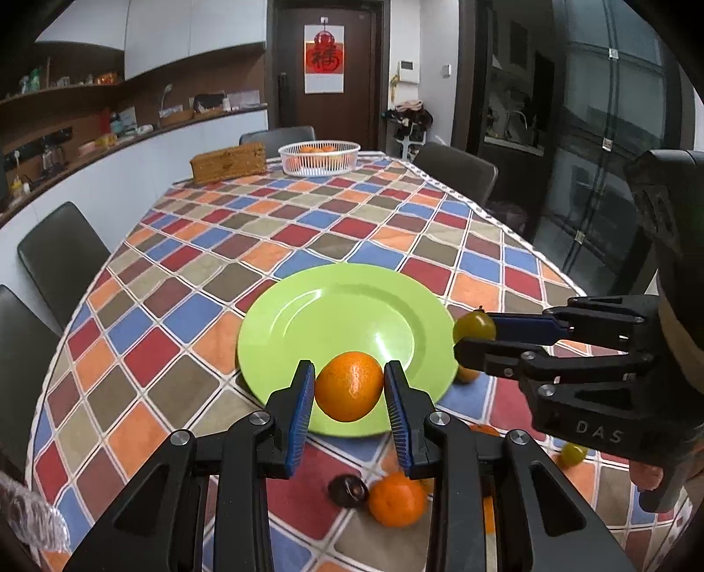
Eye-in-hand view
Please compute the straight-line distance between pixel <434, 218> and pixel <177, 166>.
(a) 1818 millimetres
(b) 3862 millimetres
a
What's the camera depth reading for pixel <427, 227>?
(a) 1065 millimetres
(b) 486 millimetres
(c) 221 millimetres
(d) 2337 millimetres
b
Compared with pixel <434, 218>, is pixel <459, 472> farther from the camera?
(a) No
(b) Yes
a
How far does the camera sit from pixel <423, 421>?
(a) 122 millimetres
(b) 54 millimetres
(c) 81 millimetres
c
